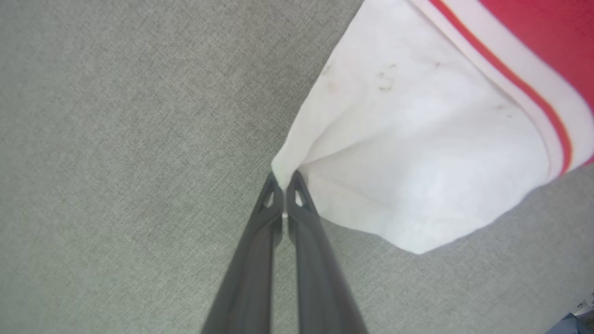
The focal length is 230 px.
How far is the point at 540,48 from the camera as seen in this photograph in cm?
11.0

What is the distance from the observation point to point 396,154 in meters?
0.121

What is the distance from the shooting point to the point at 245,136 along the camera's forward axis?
128 millimetres

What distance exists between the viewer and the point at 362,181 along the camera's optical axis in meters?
0.127

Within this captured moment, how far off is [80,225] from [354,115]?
194mm

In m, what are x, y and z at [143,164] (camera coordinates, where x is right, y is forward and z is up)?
(-0.093, 0.137, -0.003)

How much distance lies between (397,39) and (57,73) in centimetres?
21.0

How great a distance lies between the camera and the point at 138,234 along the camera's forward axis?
144 mm

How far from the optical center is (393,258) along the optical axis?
13.3 centimetres

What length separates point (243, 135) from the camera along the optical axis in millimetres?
128

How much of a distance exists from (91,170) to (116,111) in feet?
0.145

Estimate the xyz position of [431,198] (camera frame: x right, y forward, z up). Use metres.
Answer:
(0.074, 0.121, -0.021)

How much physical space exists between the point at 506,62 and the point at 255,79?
132mm

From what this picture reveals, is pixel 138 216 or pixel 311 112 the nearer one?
pixel 311 112

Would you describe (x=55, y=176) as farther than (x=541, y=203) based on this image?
Yes

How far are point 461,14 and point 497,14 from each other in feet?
0.061

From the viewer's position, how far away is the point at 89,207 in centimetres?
14.7

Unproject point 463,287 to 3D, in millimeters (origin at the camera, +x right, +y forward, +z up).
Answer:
(105, 136, -80)

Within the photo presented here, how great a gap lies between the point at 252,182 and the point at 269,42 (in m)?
0.077

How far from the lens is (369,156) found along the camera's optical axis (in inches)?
4.86
